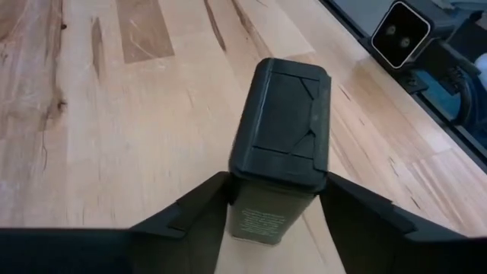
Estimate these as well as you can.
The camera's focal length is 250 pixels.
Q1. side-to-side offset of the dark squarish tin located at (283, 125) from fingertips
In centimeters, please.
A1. Estimate: 0.3 cm to the right.

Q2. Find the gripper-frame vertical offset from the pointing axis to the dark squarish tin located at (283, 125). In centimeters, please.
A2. 3.2 cm up.

